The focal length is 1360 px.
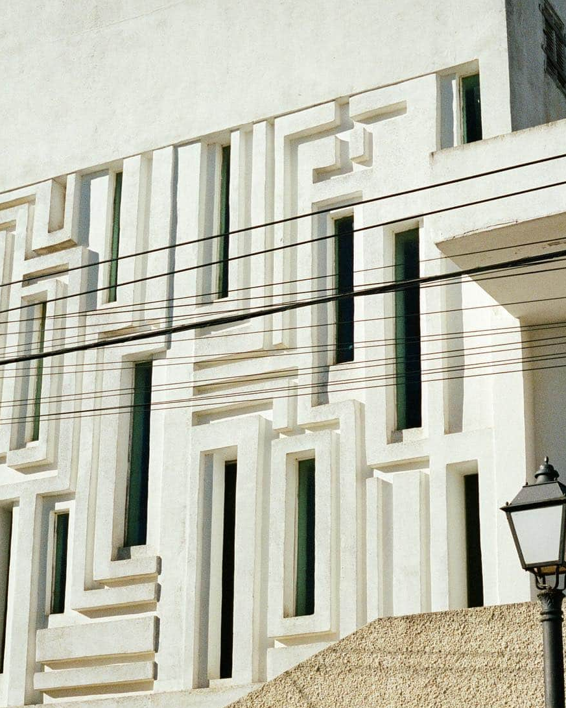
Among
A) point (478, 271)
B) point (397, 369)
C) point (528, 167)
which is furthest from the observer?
point (397, 369)

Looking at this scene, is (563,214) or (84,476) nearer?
(563,214)

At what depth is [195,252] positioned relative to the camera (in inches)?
558

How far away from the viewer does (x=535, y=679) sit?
8477mm

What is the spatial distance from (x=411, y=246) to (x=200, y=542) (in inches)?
139

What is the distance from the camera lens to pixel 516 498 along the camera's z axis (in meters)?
6.87

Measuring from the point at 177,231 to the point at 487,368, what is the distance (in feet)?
12.7

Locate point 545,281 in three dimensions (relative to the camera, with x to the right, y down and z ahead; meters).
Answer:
(2.22, -0.61, 11.50)

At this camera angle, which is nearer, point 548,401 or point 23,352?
point 548,401

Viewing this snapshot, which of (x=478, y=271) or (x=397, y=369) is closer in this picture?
(x=478, y=271)

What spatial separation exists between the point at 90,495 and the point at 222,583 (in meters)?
1.73

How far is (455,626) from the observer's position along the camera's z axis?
8.92 m

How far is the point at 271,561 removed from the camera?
41.8 feet

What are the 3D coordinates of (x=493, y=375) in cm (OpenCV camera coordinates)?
(191, 19, 1230)

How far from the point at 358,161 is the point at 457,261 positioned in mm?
2506

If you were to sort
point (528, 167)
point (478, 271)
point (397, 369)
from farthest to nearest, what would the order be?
1. point (397, 369)
2. point (528, 167)
3. point (478, 271)

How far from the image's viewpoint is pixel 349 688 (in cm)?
918

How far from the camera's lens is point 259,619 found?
12615 millimetres

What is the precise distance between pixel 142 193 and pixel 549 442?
5289 millimetres

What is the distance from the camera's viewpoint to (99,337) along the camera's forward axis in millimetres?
14416

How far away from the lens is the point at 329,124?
45.1 ft

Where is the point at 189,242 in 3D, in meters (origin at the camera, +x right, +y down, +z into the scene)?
(-0.96, -1.14, 13.99)

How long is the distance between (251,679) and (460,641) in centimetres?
395
